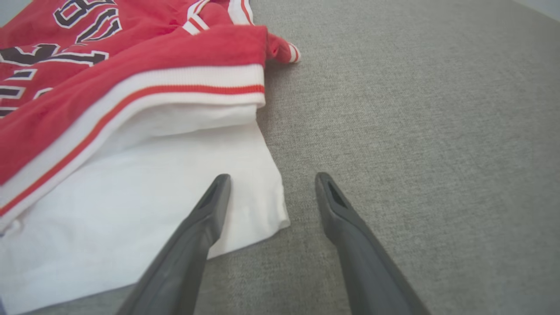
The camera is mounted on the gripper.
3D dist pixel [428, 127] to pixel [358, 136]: 4.0 centimeters
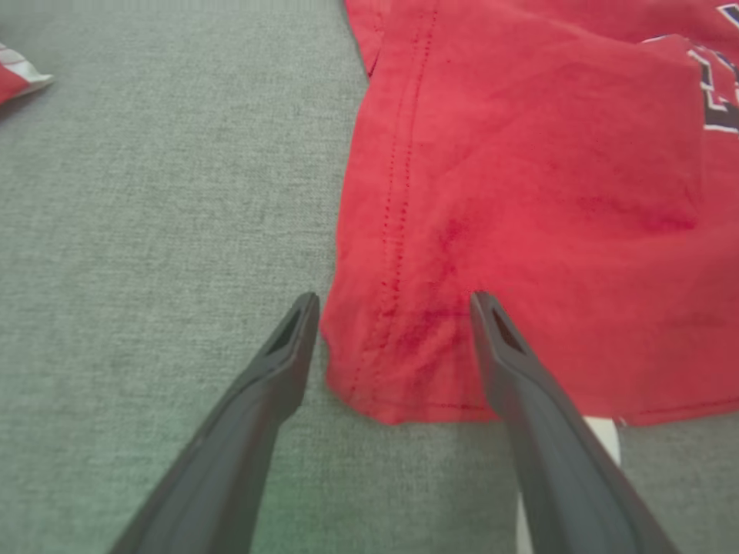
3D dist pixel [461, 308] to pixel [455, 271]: 1.2 centimeters
